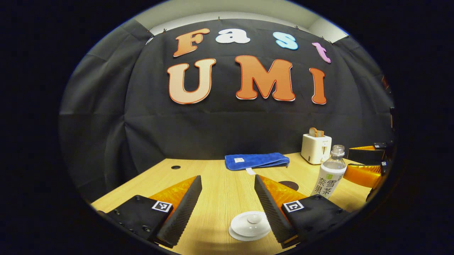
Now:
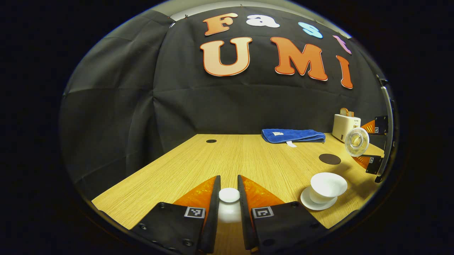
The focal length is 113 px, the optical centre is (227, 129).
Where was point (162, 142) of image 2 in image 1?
[136, 165]
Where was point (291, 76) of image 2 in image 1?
[253, 101]
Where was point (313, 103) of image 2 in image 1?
[278, 126]
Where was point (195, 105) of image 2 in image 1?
[162, 131]
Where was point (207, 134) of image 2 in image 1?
[175, 159]
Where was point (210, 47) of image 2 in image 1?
[176, 71]
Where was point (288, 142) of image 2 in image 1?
[248, 169]
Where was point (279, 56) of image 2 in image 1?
[241, 79]
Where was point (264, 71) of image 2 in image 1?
[225, 97]
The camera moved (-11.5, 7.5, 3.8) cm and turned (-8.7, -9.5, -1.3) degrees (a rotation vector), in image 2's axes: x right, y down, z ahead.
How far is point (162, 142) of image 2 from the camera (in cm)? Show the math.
Same point in image 1: (136, 165)
Lens distortion: too large to triangulate
Depth ≈ 66.4 cm
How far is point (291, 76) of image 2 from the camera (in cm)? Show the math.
Same point in image 1: (253, 101)
Lens distortion: too large to triangulate
Depth ≈ 50.6 cm
